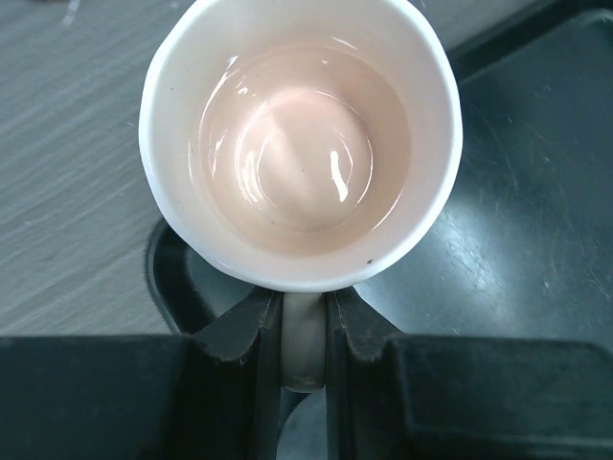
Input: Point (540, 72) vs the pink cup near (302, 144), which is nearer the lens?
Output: It's the pink cup near (302, 144).
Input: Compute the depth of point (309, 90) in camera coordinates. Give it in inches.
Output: It's roughly 5.3 inches from the lens.
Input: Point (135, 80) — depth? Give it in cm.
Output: About 22.4 centimetres from the camera.
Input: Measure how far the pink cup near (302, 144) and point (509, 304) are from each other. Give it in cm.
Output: Roughly 16.9 centimetres.
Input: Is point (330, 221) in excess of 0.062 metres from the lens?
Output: Yes.
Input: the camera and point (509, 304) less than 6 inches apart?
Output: No.
